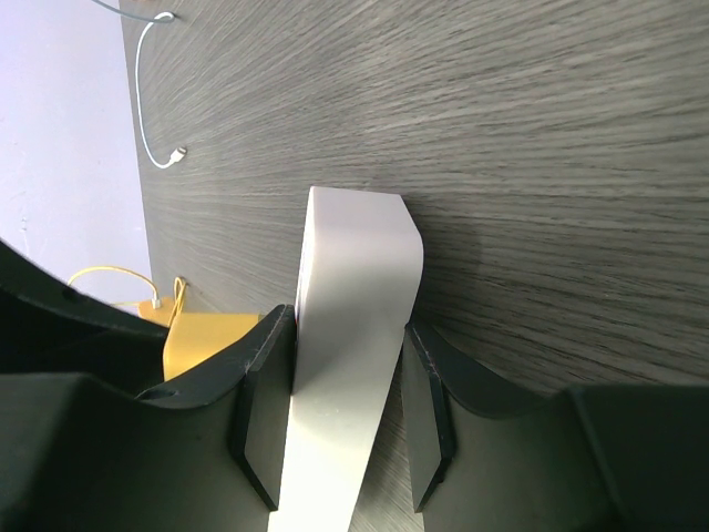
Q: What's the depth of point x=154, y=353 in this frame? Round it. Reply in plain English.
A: The depth of point x=154, y=353 is 7in.
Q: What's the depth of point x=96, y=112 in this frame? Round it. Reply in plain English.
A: The depth of point x=96, y=112 is 27in.
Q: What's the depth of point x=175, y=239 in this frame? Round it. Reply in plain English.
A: The depth of point x=175, y=239 is 20in.
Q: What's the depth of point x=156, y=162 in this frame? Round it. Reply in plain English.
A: The depth of point x=156, y=162 is 22in.
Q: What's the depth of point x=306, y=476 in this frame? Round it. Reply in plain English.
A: The depth of point x=306, y=476 is 6in.
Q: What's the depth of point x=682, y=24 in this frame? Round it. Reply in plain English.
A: The depth of point x=682, y=24 is 3in.
